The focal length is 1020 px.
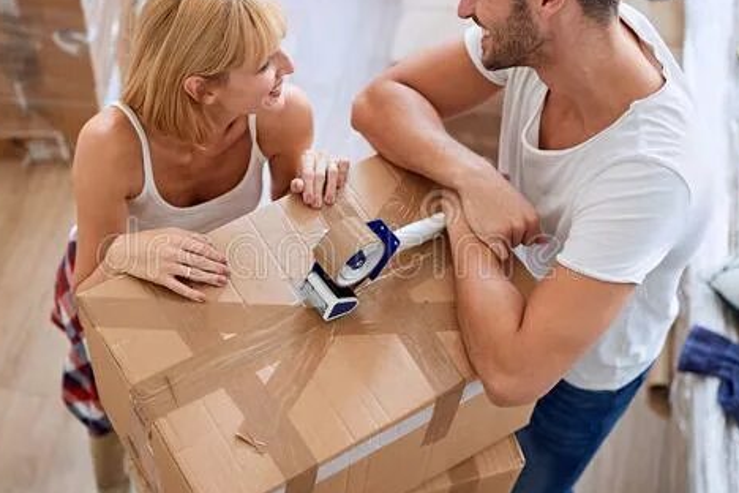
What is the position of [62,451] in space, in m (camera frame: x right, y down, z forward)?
(-0.64, 0.43, 2.11)

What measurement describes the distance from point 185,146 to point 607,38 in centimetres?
58

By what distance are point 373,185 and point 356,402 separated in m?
0.33

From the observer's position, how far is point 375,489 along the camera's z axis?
1190mm

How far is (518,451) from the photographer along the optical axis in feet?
4.46

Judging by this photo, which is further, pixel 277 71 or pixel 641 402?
pixel 641 402

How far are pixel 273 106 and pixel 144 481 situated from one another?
1.75ft

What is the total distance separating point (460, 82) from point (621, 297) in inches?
15.9

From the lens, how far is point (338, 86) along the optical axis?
2.80 m

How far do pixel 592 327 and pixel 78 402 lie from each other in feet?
2.99

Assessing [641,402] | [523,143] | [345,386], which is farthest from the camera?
[641,402]

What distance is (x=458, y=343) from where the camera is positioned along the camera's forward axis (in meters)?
1.14

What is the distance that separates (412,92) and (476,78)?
0.29ft

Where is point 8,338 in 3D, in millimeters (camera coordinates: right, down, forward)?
(-807, 207, 2255)

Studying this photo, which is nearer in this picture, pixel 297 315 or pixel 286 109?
pixel 297 315

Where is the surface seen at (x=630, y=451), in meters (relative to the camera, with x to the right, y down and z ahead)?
(0.56, 0.44, 2.21)

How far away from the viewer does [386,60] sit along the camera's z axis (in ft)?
9.49

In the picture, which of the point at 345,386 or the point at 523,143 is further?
the point at 523,143

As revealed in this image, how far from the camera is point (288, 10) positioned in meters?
2.98

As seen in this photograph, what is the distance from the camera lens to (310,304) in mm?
1134

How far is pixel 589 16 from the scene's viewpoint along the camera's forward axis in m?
1.18

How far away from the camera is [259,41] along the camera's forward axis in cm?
129

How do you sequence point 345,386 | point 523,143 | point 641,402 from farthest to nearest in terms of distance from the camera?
point 641,402, point 523,143, point 345,386
